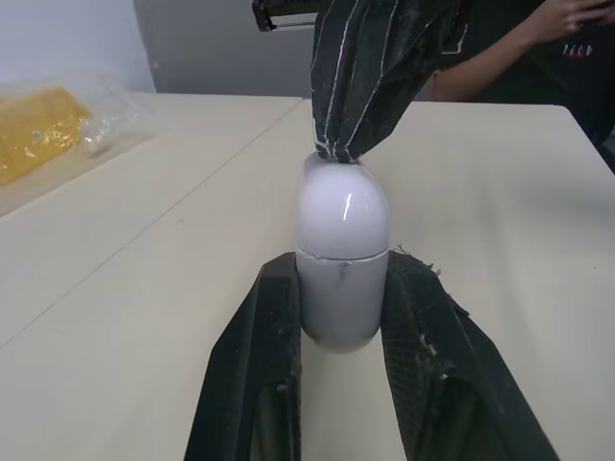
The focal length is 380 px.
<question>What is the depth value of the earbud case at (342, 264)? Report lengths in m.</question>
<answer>Approximately 0.073 metres.</answer>
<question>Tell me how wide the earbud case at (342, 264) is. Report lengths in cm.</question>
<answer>Close to 2.0 centimetres.</answer>
